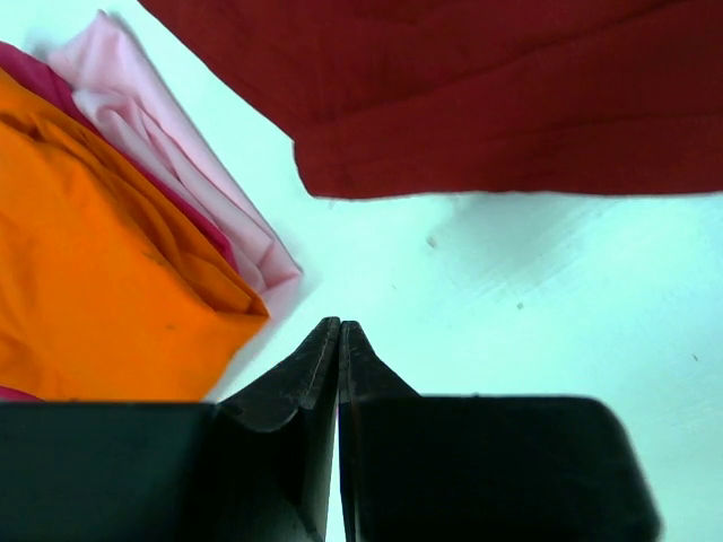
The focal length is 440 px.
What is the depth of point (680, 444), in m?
0.251
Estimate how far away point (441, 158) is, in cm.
23.5
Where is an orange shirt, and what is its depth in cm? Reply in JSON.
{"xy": [124, 307], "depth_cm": 25.6}
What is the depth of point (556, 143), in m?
0.213
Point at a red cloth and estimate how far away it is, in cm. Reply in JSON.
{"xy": [400, 96], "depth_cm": 23.0}
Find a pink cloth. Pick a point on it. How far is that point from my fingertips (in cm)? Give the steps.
Where the fingertips would meet: at (340, 328), depth ≈ 14.9 cm
Pink cloth: at (121, 95), depth ≈ 27.1 cm
Forward = object depth − fingertip depth = 27.1 − 14.9 = 12.2 cm
Right of the fingertips ≈ -14.0 cm
Down from the fingertips ≈ -13.0 cm
Distance = √(forward² + right² + down²) = √(12.2² + (-14.0)² + (-13.0)²) = 22.7 cm
